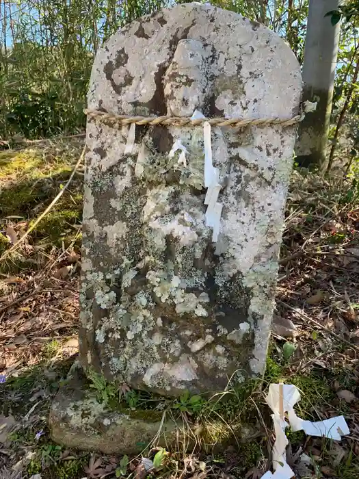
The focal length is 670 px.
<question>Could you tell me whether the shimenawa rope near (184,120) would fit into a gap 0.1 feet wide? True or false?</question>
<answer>true</answer>
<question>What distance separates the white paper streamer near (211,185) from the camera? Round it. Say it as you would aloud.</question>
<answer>four feet</answer>
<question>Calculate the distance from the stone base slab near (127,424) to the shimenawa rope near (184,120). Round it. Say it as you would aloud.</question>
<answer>two feet</answer>
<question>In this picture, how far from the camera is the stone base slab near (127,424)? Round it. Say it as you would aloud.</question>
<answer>four feet</answer>
